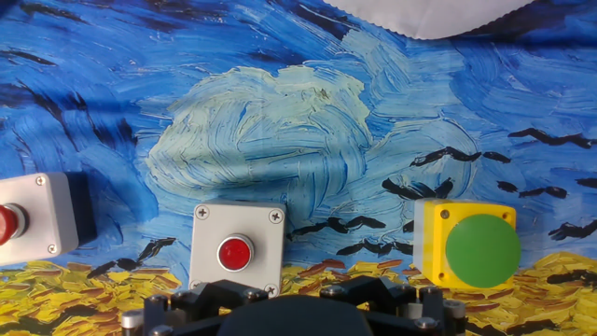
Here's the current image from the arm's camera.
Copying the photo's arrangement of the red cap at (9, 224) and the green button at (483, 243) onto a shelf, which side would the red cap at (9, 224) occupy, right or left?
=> left
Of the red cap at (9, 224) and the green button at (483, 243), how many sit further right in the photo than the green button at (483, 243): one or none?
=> none
